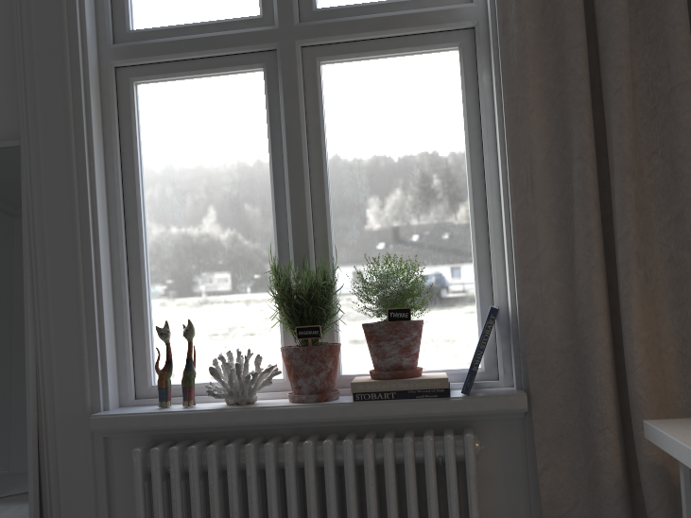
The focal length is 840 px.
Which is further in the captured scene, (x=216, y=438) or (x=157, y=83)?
(x=157, y=83)

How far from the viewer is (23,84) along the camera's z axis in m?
2.21

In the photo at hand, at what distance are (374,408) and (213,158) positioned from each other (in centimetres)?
82

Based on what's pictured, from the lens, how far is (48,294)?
85.7 inches

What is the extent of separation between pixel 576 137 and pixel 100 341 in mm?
1290

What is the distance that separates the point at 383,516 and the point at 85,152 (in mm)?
1210

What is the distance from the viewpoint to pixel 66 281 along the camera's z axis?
2.18 meters

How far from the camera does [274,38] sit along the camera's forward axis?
7.34ft

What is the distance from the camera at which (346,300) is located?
7.32ft

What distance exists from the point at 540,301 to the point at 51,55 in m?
1.40

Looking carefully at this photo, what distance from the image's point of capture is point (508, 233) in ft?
6.80

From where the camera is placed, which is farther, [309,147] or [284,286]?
[309,147]

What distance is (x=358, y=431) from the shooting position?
2.09m

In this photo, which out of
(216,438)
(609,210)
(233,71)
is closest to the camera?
(609,210)

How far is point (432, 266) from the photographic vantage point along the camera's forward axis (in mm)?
2211

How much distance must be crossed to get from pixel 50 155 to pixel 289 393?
0.89 m

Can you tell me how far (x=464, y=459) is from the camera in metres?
1.98

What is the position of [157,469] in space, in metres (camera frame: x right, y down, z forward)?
(-0.46, 0.51, 2.01)

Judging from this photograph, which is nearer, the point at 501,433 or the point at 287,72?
the point at 501,433

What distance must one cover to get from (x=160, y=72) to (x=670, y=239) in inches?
54.3

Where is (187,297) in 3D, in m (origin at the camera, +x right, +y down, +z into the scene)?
(-0.43, 0.10, 2.28)

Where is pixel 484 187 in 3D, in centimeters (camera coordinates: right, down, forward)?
(36, -18, 218)

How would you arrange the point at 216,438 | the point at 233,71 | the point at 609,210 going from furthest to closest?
the point at 233,71 > the point at 216,438 > the point at 609,210
